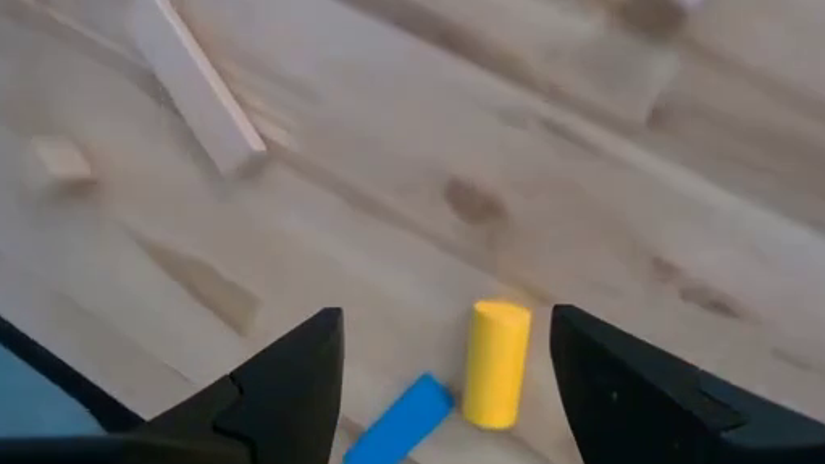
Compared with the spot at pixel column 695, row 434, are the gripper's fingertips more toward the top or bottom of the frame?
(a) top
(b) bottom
a
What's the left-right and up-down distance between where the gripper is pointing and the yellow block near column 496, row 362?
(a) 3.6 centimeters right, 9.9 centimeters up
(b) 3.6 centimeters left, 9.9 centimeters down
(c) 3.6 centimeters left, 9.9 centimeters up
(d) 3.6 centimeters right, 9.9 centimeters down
d
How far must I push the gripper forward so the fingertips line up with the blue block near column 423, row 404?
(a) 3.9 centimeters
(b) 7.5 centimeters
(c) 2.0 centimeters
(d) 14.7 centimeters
d
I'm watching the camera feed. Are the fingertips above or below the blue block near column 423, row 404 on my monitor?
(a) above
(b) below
a
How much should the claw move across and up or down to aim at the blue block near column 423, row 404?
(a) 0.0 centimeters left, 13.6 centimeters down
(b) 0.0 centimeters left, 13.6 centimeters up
a
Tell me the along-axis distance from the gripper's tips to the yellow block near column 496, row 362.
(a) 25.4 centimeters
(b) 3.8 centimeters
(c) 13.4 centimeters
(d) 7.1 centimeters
c
